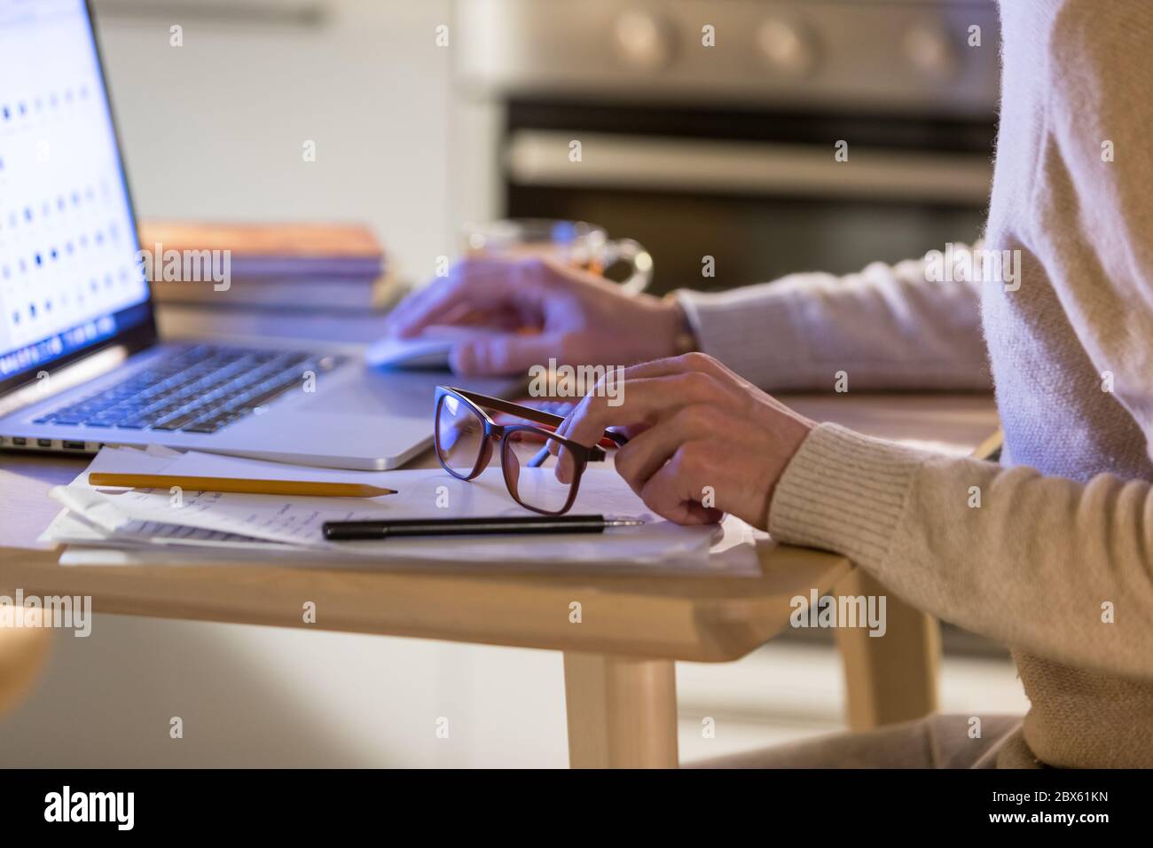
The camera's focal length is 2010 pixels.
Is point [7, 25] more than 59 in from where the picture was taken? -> No
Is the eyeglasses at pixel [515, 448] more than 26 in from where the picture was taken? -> Yes
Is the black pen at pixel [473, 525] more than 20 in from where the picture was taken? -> Yes
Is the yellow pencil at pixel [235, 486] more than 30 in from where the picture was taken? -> Yes
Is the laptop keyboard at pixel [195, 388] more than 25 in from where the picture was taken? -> Yes
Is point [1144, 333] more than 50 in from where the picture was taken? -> No
